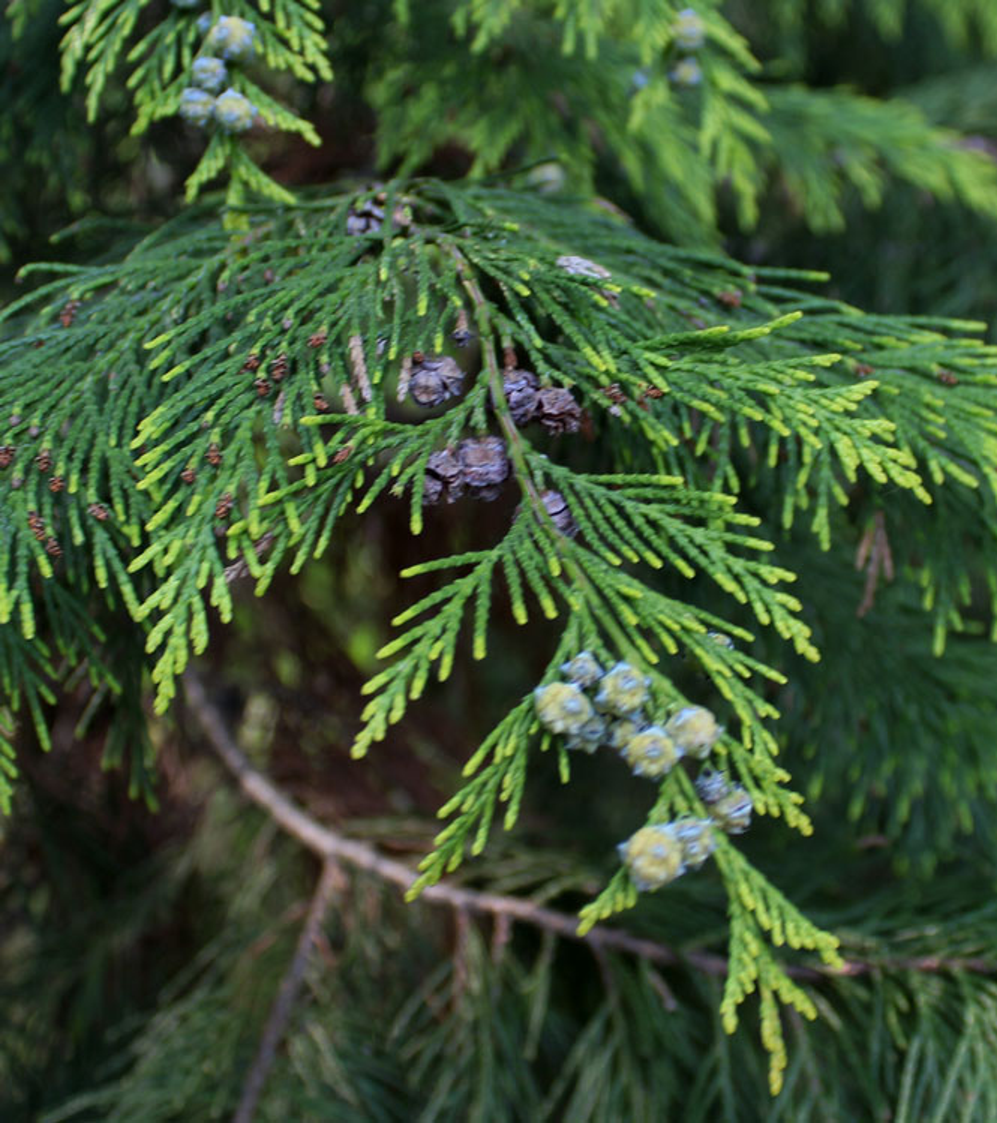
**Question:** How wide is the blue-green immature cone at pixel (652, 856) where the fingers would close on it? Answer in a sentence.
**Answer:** A gripper closing on the blue-green immature cone at pixel (652, 856) needs an opening of about 1.0 cm.

